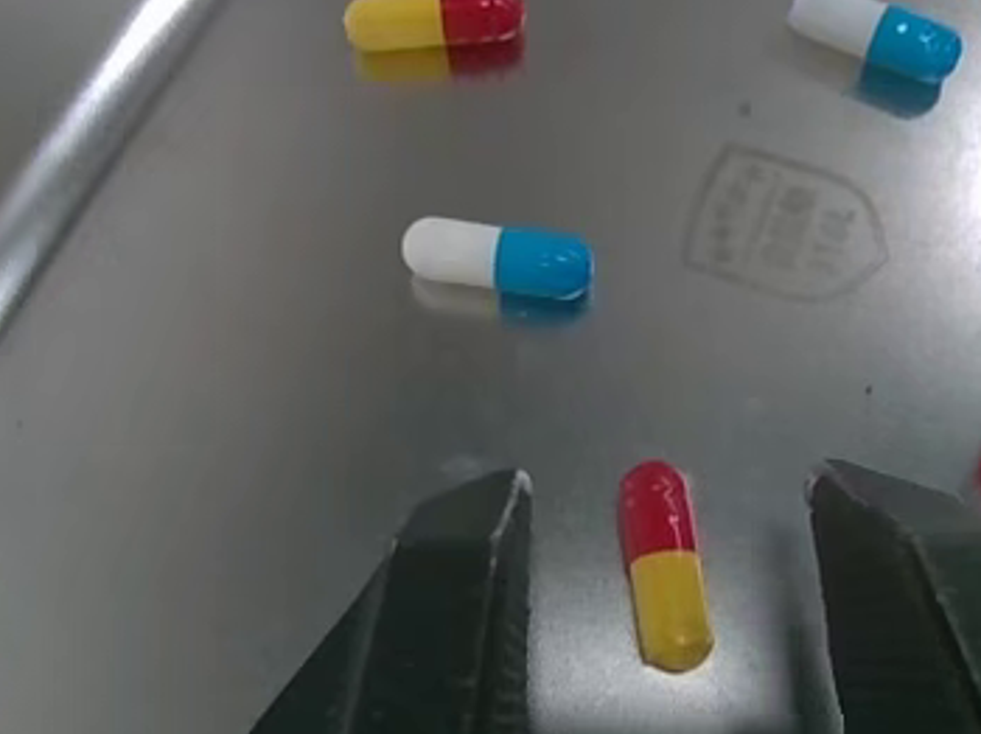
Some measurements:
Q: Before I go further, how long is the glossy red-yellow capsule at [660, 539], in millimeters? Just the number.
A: 22
